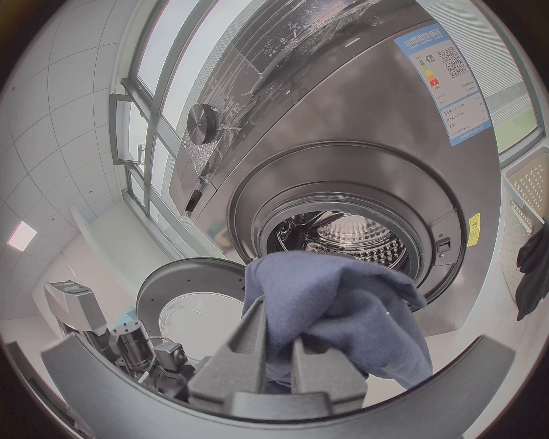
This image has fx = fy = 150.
So how far away from us is the spot at <274, 169> in this picture? Roughly is fine. Write numbers in words.
one hundred ninety-two millimetres
How far is the spot at <244, 221> from me, looking through this camera? Roughly is fine. Write numbers in words.
two hundred ninety-seven millimetres
does the spot at <155, 257> sit closer to the lens than the spot at <243, 248> does
(yes/no)
no
The spot at <238, 282> — depth? Roughly is fine. Write numbers in words.
three hundred forty-nine millimetres
Can you see whether the spot at <169, 257> or the spot at <194, 267> is farther from the camera?
the spot at <169, 257>
